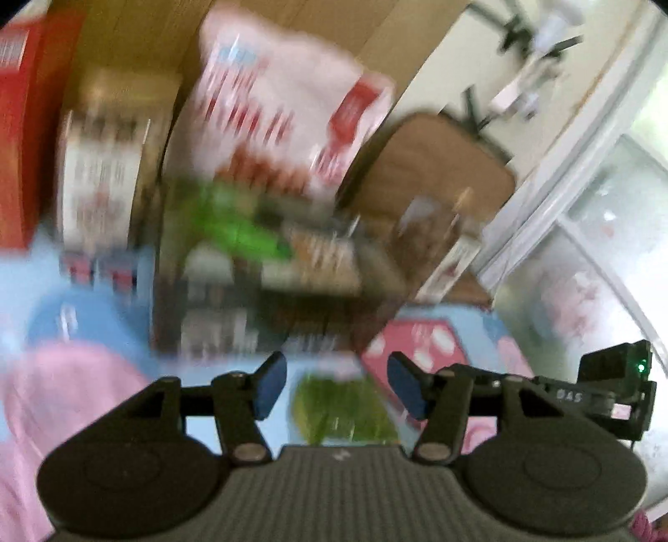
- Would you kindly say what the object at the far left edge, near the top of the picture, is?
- A red box
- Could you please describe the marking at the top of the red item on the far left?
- A barcode on a white patch
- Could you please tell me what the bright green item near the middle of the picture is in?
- The bright green item is in a see-through box or bin.
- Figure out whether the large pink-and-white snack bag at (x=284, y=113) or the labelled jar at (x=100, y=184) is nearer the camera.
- The labelled jar.
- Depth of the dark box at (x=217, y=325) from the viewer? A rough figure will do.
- 19 cm.
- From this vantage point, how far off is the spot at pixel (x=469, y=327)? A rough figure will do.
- 47 cm.
